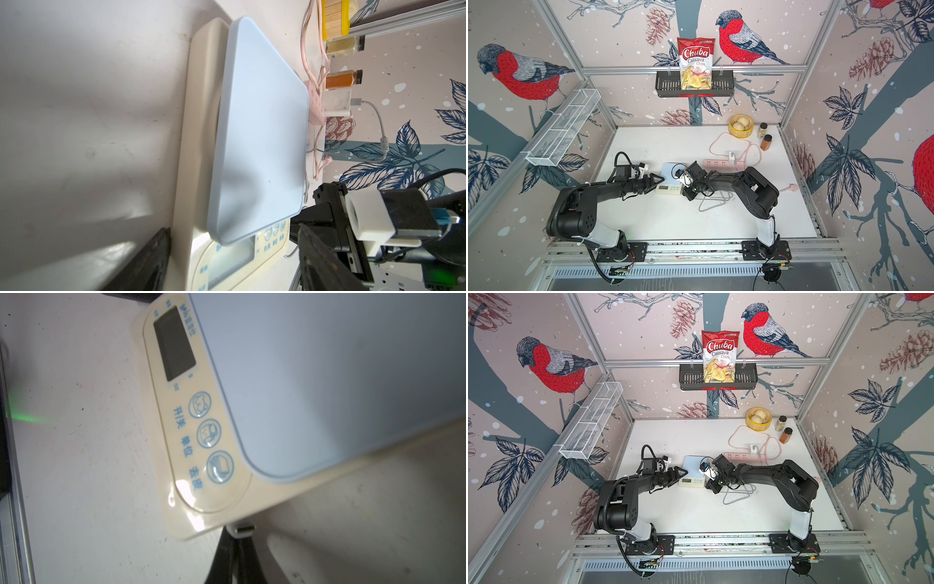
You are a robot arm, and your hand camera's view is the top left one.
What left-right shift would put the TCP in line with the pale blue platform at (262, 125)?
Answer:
right: 0.021m
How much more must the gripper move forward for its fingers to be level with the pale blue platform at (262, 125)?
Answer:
about 0.043m
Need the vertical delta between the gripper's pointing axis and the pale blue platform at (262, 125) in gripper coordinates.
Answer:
up: 0.046m
